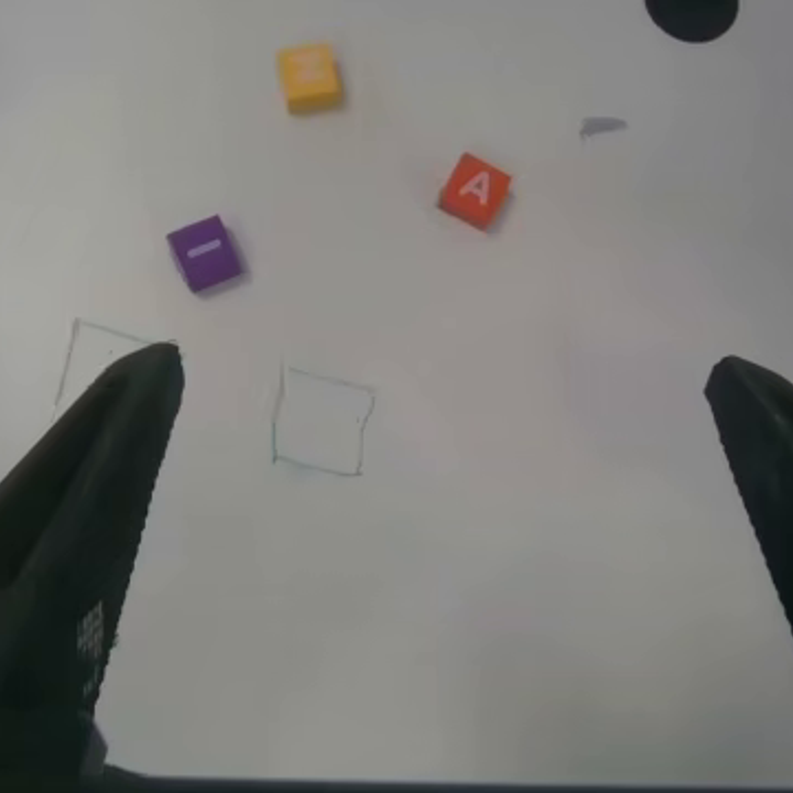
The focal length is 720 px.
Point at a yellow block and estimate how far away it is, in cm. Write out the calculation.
Pixel: (309, 73)
Opposite edges: (302, 47), (317, 109)
Apparent size = √((317 - 302)² + (109 - 47)²) = 64 px
Physical size ≈ 3.3 cm
Depth = focal length × physical size / apparent size = 720 × 3.3 / 64 = 37.1 cm
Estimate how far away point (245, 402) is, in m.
0.374
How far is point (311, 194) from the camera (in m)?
0.391
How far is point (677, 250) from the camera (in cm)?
40.5
